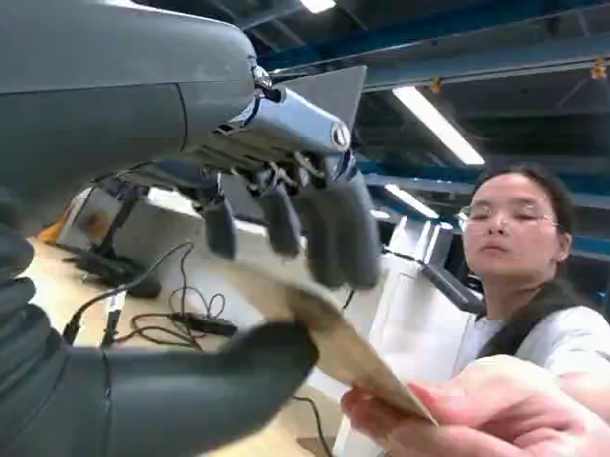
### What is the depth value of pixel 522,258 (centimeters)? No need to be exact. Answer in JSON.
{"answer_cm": 64}

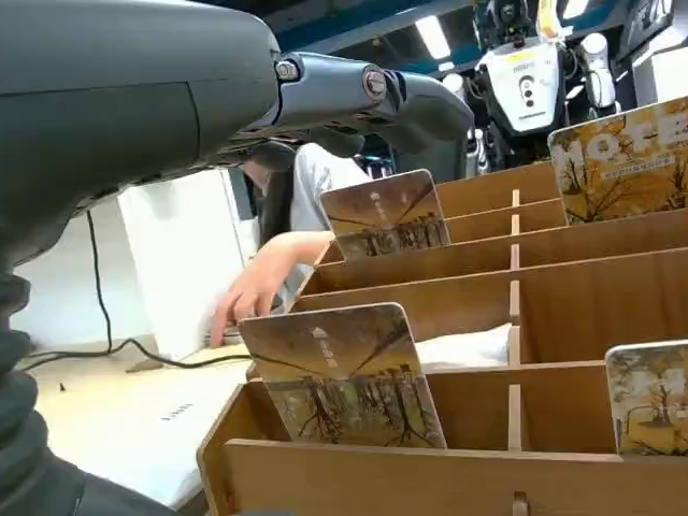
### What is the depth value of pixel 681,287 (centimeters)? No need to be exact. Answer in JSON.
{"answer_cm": 15}

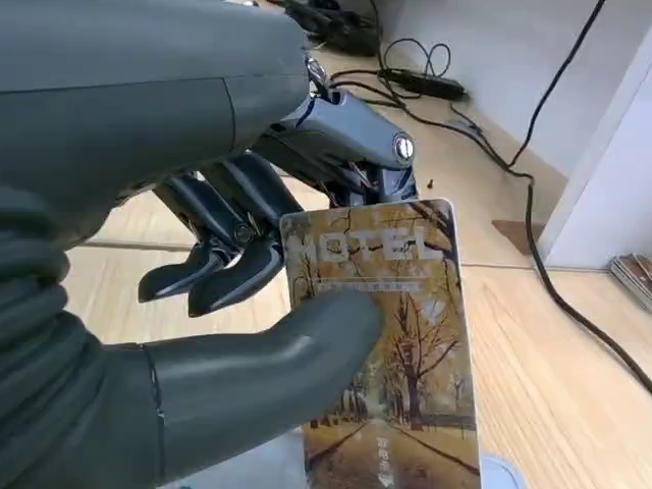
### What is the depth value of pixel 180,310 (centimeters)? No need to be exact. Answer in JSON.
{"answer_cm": 21}

